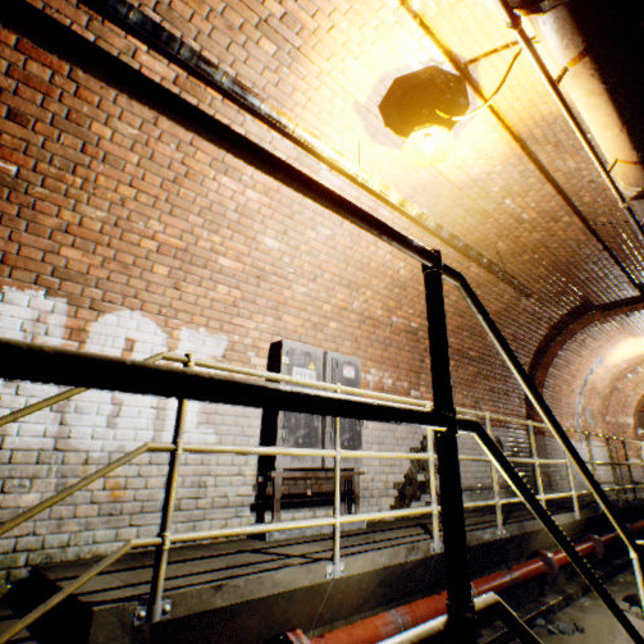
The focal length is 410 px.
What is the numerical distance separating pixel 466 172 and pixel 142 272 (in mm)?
3555

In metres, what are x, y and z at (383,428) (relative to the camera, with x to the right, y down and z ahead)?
(0.87, 1.46, 5.64)

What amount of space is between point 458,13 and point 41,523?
4.80 metres

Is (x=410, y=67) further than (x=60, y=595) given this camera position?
Yes

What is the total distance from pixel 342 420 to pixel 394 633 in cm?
206

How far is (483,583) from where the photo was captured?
13.5ft

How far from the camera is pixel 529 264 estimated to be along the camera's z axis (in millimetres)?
6597

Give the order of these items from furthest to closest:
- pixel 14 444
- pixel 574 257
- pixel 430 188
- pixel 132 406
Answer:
pixel 574 257 → pixel 430 188 → pixel 132 406 → pixel 14 444

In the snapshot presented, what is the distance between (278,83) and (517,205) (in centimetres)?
328

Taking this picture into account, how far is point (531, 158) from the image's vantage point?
435 centimetres

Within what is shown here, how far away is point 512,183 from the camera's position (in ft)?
15.3

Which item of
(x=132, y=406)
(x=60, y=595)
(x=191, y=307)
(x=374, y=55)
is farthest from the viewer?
(x=191, y=307)

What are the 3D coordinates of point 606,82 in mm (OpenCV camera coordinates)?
(1570, -1321, 2119)

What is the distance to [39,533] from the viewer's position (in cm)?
305

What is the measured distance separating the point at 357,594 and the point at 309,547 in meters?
0.52

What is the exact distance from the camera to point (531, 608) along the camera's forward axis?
14.7 ft

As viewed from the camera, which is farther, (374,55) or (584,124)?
(584,124)

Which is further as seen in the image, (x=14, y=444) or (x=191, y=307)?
(x=191, y=307)

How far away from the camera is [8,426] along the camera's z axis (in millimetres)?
3071

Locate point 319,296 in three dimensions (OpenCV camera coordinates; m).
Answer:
(-0.01, -0.32, 5.08)

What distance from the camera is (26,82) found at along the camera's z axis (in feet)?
10.1

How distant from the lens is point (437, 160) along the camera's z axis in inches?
146

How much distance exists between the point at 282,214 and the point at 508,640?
4.87m
